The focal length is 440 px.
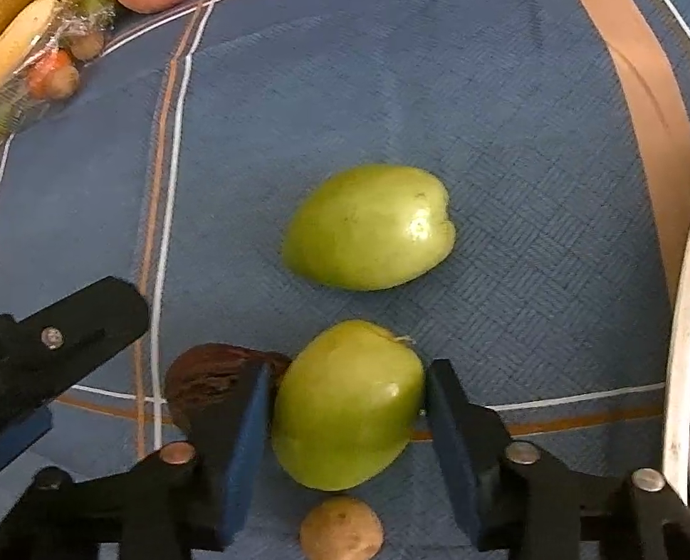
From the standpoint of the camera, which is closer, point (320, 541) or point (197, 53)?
point (320, 541)

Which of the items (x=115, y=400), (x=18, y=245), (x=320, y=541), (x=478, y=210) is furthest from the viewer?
(x=18, y=245)

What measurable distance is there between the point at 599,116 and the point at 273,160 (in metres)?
0.124

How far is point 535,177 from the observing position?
0.431ft

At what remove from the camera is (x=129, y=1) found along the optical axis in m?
0.216

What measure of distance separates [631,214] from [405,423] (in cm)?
9.7

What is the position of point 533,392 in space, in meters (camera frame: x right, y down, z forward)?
(0.056, 0.034, 0.120)

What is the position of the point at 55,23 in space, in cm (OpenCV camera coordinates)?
(-18.1, -15.7, 19.3)

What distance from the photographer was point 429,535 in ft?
0.388

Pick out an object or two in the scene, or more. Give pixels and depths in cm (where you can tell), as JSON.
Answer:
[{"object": "small brown fruit", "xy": [341, 535], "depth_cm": 11.0}, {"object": "clear tray", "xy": [33, 81]}, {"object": "dark wrinkled fruit", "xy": [211, 371], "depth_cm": 12.8}]

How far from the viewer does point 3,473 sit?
0.595 feet

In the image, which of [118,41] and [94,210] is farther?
[118,41]

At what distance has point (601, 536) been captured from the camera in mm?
64

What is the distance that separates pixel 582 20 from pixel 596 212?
85mm

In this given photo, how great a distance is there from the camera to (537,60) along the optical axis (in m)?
0.137

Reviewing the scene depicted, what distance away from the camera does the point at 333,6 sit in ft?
0.585

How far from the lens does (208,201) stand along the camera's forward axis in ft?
0.568

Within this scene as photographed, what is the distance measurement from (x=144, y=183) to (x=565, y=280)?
182mm
